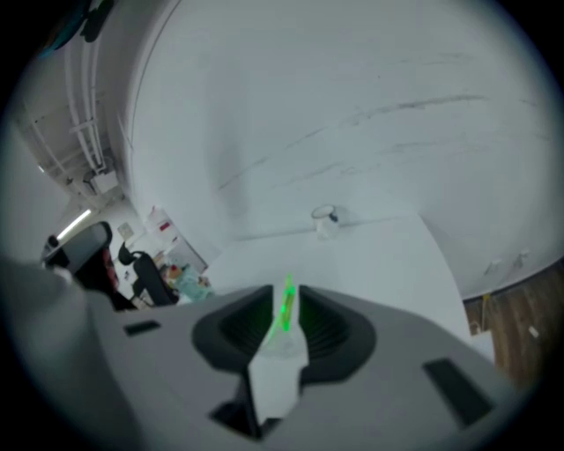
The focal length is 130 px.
Comparing the cup at 325,225 and the spot at 189,240, the smaller distance from the camera belongs to the cup at 325,225.
The depth at the spot at 291,153 is 38.2 cm.
Relative to the camera, the spot at 258,177 sits at a depth of 47.9 cm.
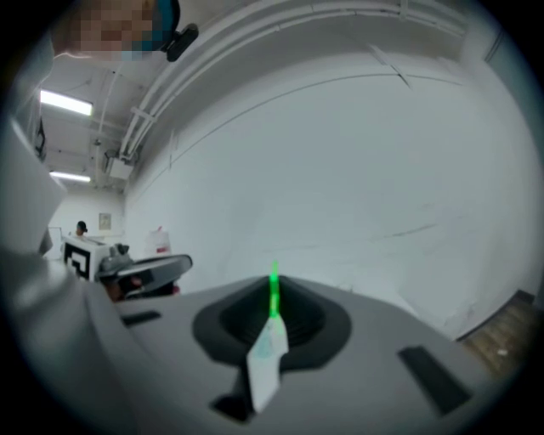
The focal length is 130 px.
Comparing the spot at 314,219 and the spot at 172,203, the smaller distance from the camera belongs to the spot at 314,219.
The depth at the spot at 189,243 is 104.6 cm.
Relative to the camera, the spot at 215,101 sits at a depth of 109.7 cm.
